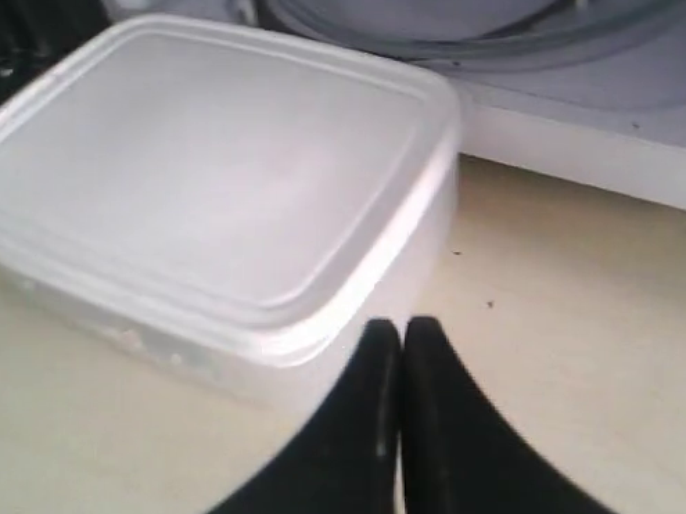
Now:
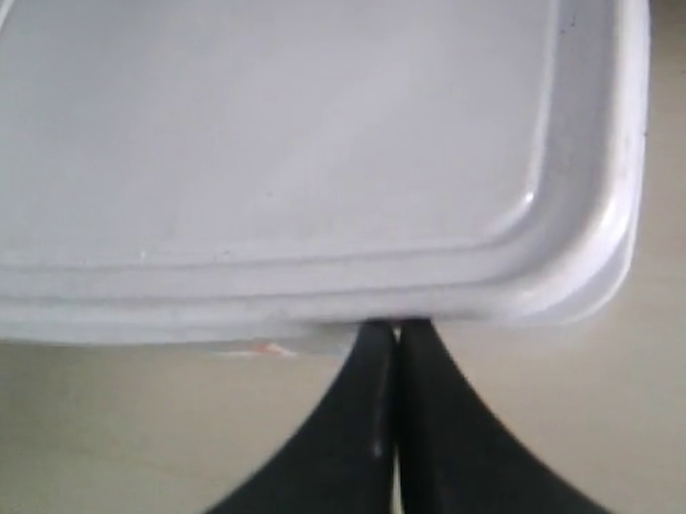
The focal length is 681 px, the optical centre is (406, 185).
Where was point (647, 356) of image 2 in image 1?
hidden
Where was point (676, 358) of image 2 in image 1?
hidden
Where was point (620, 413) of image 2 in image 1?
hidden
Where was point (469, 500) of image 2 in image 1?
on the gripper
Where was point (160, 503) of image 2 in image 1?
[143, 445]
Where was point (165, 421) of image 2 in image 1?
[163, 393]
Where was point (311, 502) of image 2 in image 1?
on the gripper
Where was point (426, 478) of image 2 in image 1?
on the gripper
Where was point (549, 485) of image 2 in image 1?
on the gripper
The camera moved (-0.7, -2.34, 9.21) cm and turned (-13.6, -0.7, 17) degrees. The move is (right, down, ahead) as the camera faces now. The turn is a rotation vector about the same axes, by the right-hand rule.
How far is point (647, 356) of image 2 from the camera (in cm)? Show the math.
In image 1: hidden, so can't triangulate
Depth by eye ~ 15.3 cm
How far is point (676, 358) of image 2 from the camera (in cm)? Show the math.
In image 1: hidden, so can't triangulate
Depth by eye ~ 15.1 cm
